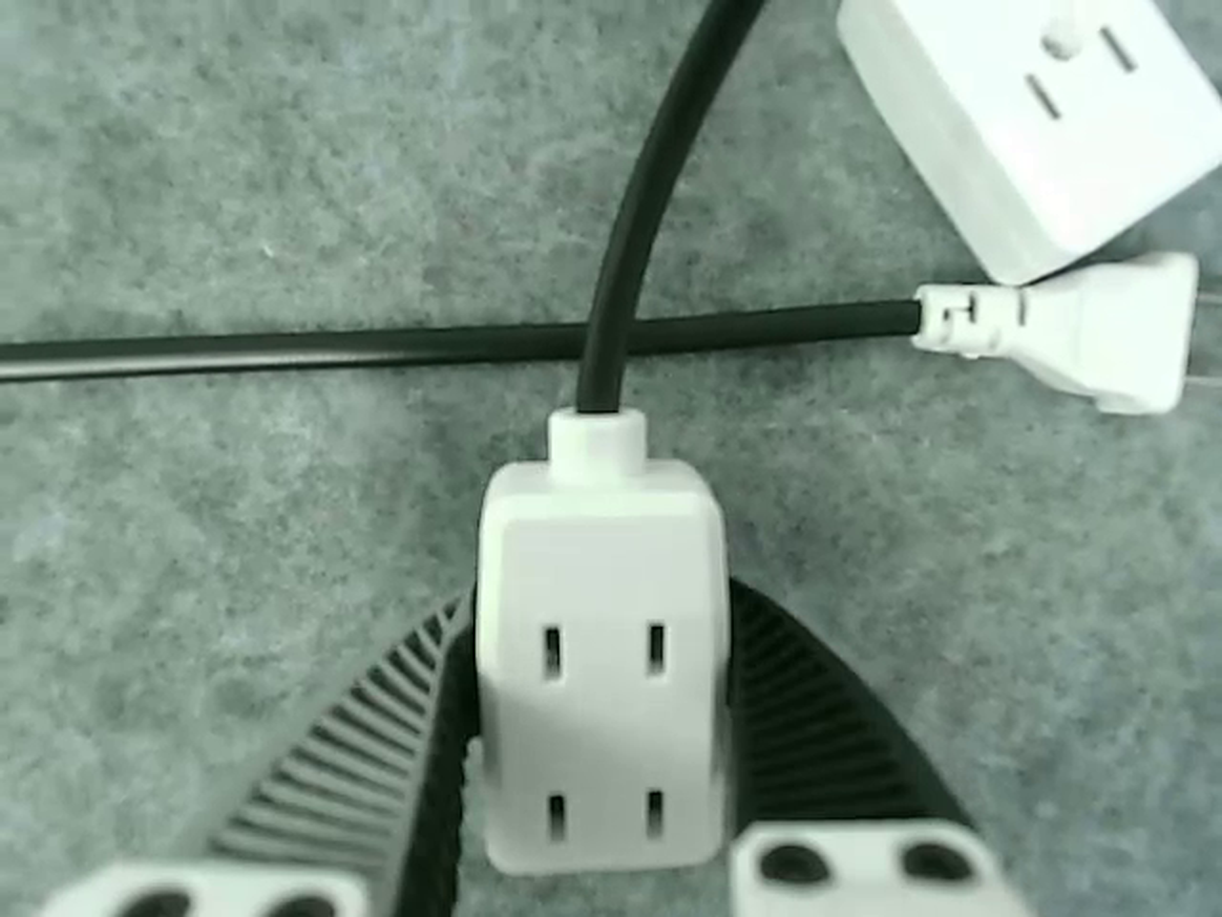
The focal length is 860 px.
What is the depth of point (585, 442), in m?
0.10
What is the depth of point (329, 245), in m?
0.12
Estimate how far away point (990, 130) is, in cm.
11.1
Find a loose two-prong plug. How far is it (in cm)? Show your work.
Position in the image: (1079, 335)
Edges: (917, 333), (1190, 333)
Size in the image = 1190 − 917 = 273 px
Actual size ≈ 3.9 cm
Distance from the camera = focal length × actual size ÷ size in the image = 860 × 3.9 ÷ 273 = 12.3 cm
